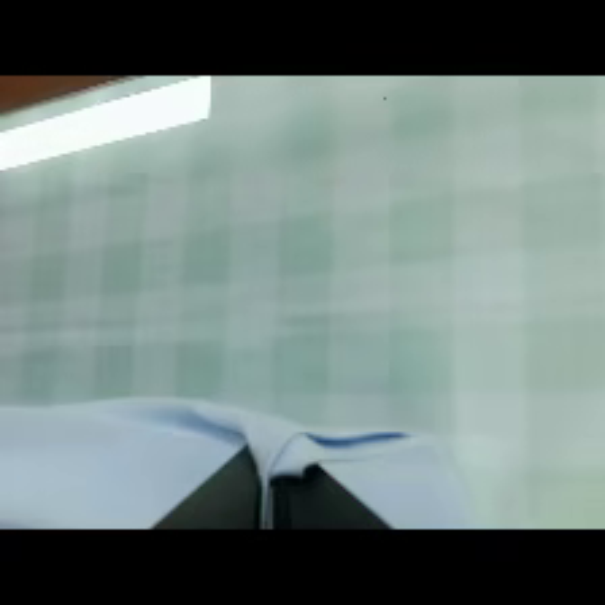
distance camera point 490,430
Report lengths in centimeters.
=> Approximately 35.7 centimeters.
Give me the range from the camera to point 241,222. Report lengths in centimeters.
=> Approximately 45.2 centimeters.
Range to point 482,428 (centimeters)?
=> Approximately 35.9 centimeters.
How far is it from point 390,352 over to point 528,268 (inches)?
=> Somewhere around 3.7 inches.
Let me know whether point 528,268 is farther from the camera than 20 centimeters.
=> yes
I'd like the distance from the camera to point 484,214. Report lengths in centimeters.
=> I'd say 37.7 centimeters.
